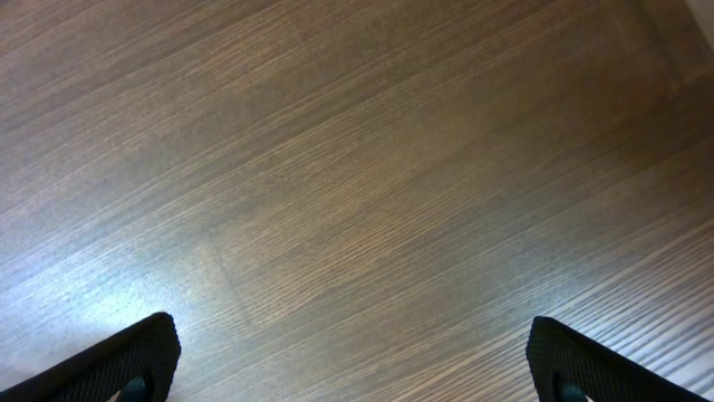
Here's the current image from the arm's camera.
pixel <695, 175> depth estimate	33.2 centimeters
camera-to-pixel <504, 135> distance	33.3 centimeters
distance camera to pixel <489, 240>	33.5 centimeters
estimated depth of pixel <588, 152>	33.3 centimeters
